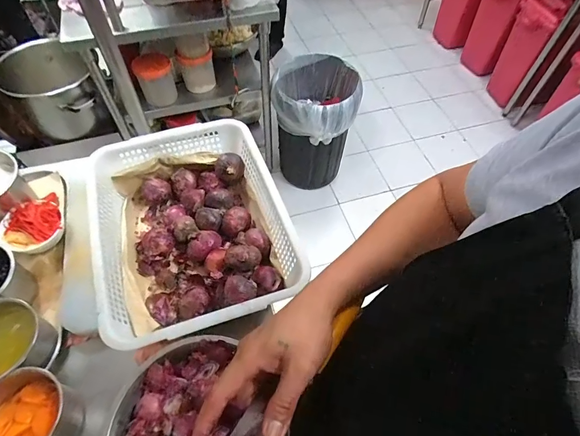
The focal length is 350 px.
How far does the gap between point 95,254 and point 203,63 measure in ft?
3.607

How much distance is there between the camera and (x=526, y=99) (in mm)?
2207

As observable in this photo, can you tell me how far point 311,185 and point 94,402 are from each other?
1554 mm

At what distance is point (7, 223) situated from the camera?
665 millimetres

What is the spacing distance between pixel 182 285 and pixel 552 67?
2.364 metres

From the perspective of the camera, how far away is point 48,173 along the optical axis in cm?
77.3

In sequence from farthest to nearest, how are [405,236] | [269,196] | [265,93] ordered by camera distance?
[265,93]
[269,196]
[405,236]

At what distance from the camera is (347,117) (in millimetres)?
1519

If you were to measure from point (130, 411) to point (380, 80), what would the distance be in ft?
8.121

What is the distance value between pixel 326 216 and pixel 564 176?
64.94 inches

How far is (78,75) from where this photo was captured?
1.519 metres

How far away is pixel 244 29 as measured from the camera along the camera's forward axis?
4.958 feet

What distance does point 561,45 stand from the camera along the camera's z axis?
188.0cm

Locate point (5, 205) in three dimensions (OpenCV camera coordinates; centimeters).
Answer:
(-54.1, -2.4, 67.3)

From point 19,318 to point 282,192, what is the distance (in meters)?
1.530

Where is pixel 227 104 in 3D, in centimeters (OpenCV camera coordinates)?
(-29.6, -53.1, 165.9)

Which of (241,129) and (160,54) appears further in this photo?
(160,54)

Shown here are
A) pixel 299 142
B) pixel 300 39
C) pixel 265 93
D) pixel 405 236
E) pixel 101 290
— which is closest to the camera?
pixel 405 236

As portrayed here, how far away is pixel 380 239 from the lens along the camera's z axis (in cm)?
43.5

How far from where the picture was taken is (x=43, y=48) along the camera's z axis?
1.399 metres

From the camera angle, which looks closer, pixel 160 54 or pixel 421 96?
pixel 160 54

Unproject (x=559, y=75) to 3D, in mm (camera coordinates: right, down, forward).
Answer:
(1575, -835, 2067)

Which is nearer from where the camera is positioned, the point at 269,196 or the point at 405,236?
the point at 405,236
